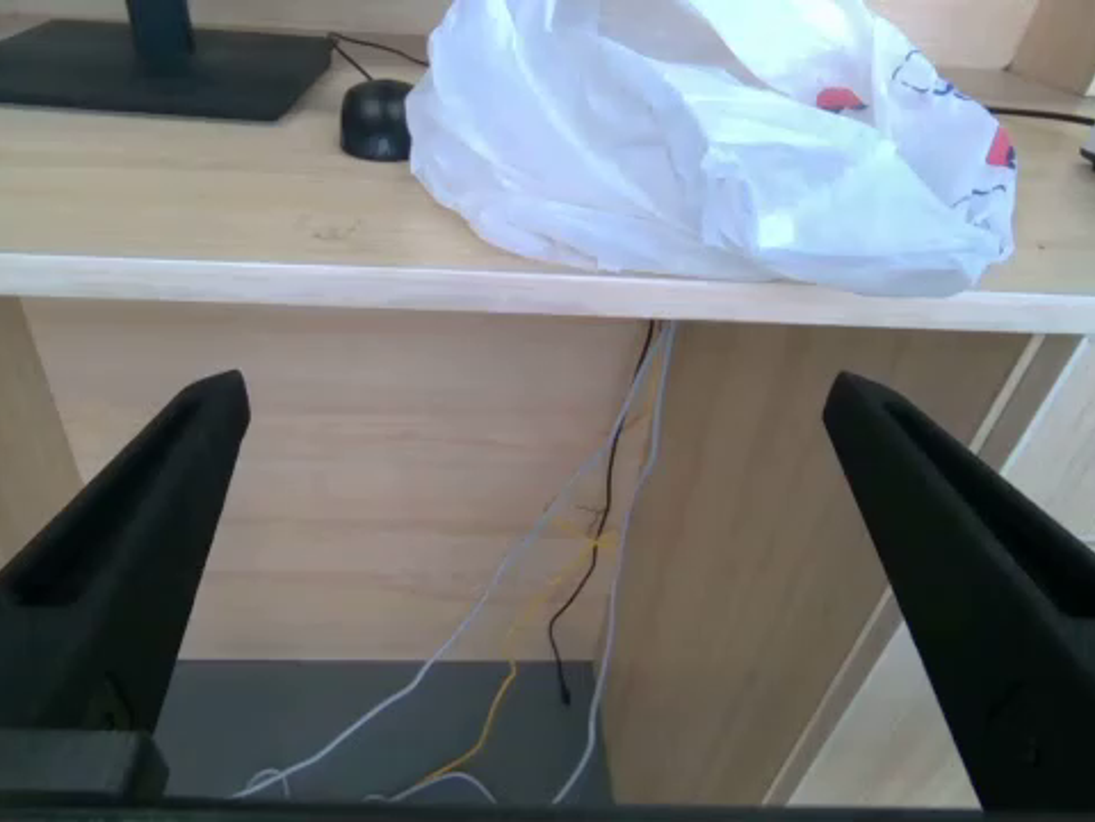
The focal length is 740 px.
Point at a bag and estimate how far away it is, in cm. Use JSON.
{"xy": [694, 138], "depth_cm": 22.3}
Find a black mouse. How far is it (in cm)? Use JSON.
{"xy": [375, 106], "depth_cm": 41.8}
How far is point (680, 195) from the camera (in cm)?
26.1
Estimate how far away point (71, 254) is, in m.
0.311
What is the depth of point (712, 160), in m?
0.216
